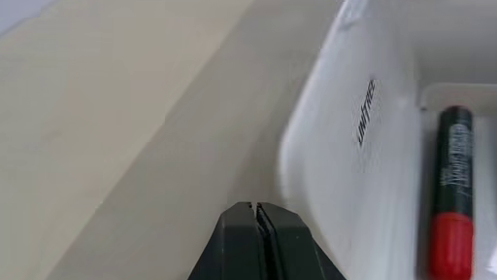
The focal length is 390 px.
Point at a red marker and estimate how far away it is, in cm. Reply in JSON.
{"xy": [451, 198], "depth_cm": 17.0}
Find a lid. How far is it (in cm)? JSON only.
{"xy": [354, 150], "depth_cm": 14.9}
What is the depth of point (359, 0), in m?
0.162
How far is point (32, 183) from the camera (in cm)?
29.0
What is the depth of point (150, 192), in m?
0.256
